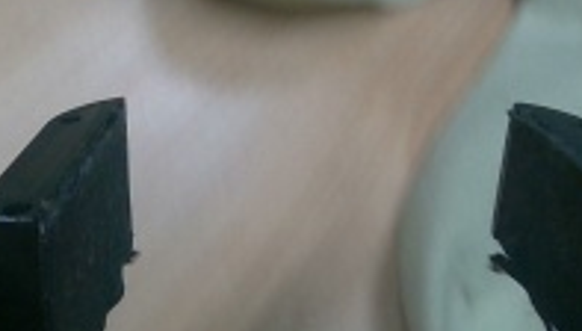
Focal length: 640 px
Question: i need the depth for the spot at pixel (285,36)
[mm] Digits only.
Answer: 200

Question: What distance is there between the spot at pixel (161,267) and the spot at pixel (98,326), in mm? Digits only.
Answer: 75

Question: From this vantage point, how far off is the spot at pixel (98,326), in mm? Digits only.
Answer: 84

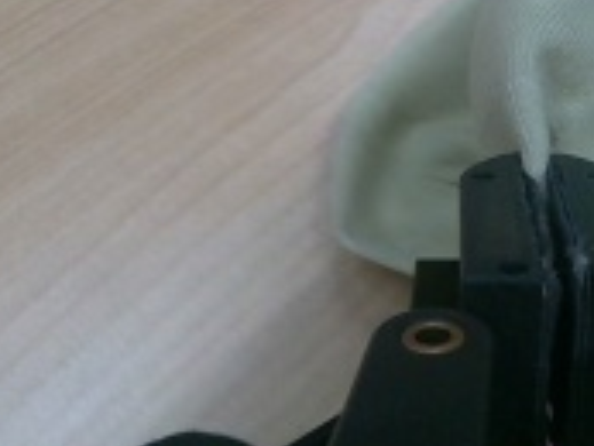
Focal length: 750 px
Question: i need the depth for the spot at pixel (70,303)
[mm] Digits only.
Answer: 179

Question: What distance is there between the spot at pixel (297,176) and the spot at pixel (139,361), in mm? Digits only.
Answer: 54

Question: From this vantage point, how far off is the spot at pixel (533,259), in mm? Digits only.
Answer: 82

